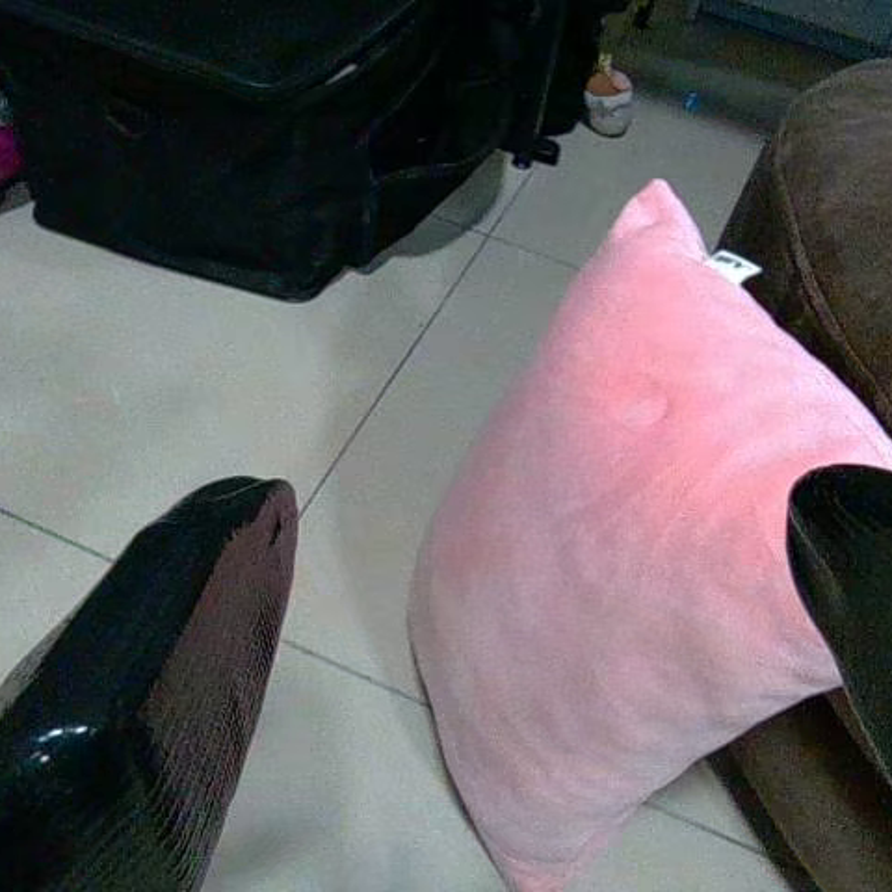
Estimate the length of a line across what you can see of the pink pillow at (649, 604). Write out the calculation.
Real span ≈ 19.9 cm
Opposite edges: (489, 423), (755, 724)
Apparent span = sqrt((755 - 489)^2 + (724 - 423)^2) = 402 px
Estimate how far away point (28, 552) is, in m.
0.606
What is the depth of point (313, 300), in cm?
83.4
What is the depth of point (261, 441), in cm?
70.7
